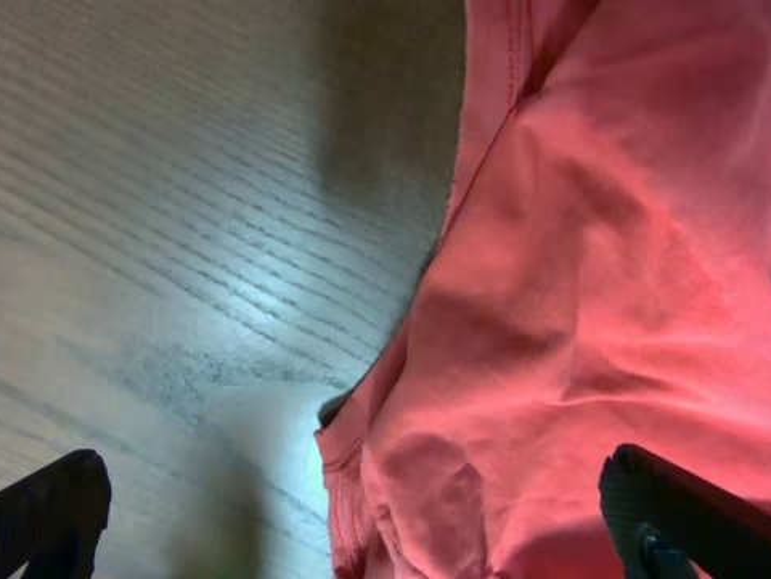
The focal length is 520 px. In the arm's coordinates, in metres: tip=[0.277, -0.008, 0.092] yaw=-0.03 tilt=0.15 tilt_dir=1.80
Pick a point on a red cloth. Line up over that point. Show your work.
Red cloth: pixel (638, 312)
Spot straight below the gripper: (364, 294)
Offset right in the picture ≈ 0.092 m
Offset up in the picture ≈ 0.002 m
Picture right, in the arm's axes = (cos(yaw), sin(yaw)) = (cos(-0.03), sin(-0.03)) = (1.000, -0.030)
Picture up, in the arm's axes = (-sin(yaw), cos(yaw)) = (0.030, 1.000)
Move = offset right × picture right + offset up × picture up = 0.092 × (1.000, -0.030) + 0.002 × (0.030, 1.000) = (0.092, -0.001) m
Target = tip + move = (0.277, -0.008) + (0.092, -0.001) = (0.369, -0.009) m
Distance to move = √(0.092² + (-0.001)²) = 0.092 m
Already lined up (within 0.02 m)? 0.092 ≥ 0.02, so no
